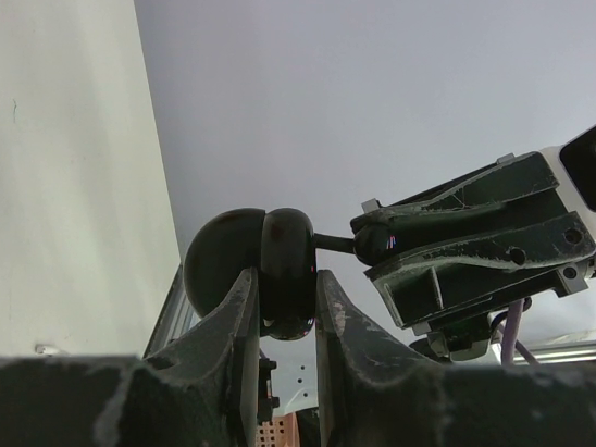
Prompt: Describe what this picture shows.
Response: A wrist camera looks past dark gripper fingers at a shiny, rounded black object near the middle. A dark mechanical arm comes in from the right, and a pale flat surface fills the left side. The background is mostly plain grey, with some clutter near the bottom.

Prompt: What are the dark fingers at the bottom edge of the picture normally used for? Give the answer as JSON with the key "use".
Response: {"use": "gripping and holding objects"}

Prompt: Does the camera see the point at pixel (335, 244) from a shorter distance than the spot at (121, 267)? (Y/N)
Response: Y.

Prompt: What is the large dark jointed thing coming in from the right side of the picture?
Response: Part of a robot arm

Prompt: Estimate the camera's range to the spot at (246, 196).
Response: The spot at (246, 196) sits 0.782 metres from the camera.

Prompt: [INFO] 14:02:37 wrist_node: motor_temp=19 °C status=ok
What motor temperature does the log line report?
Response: The log line reports a motor temperature of 19 °C.

